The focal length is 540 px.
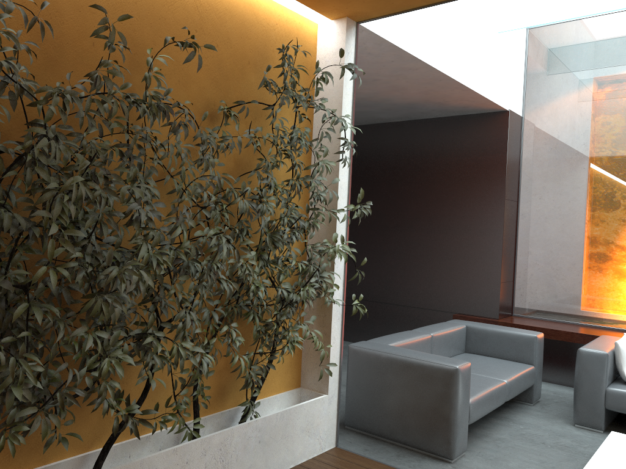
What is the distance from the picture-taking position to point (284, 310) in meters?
3.28

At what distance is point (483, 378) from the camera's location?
4398 mm

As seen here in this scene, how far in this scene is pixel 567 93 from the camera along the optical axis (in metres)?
6.25

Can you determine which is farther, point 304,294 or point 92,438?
point 304,294

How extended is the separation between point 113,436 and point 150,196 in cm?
117

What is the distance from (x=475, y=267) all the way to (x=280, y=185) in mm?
3559

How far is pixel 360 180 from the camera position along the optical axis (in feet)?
24.4

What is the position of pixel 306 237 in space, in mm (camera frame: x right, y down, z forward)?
(-46, 24, 3865)

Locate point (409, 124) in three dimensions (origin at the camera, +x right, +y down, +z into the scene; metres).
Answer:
(1.24, -1.41, 6.99)

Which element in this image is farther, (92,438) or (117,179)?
(92,438)

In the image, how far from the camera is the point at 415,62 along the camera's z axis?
15.2 ft

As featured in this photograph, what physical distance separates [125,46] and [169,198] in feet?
2.80

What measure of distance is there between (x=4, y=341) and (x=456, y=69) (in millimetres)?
4446

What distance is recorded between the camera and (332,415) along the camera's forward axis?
12.4 ft

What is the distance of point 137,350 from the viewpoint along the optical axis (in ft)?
7.92

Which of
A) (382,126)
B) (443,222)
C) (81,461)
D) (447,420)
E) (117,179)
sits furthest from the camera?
(382,126)

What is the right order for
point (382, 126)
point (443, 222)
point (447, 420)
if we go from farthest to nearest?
point (382, 126)
point (443, 222)
point (447, 420)

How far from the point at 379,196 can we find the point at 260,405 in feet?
13.8

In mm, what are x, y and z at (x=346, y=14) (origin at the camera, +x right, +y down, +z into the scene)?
(226, -1490, 3676)

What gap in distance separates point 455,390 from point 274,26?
2.69m

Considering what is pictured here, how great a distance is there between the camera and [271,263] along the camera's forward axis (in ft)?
10.8

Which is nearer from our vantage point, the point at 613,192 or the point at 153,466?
the point at 153,466

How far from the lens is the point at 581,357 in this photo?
4.47 m
